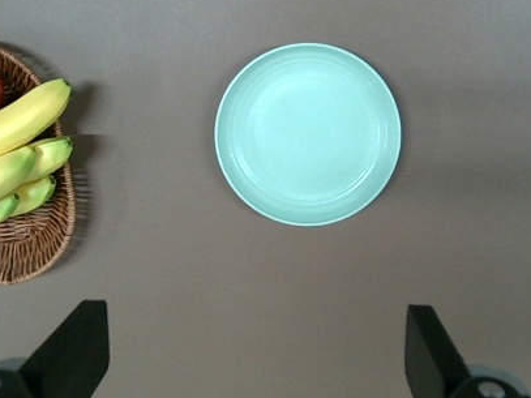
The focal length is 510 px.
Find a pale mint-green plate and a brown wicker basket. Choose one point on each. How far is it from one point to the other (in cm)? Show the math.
Pale mint-green plate: pixel (307, 118), depth ≈ 55.8 cm
Brown wicker basket: pixel (5, 253), depth ≈ 58.9 cm
Gap in the image plane ≈ 38.6 cm
Depth gap = 58.9 - 55.8 = 3.1 cm
Distance = √(gap in the image plane² + depth gap²) = √(38.6² + 3.1²) = 38.7 cm
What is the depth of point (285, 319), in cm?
61.1
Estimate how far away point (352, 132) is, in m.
0.558
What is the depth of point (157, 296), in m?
0.611
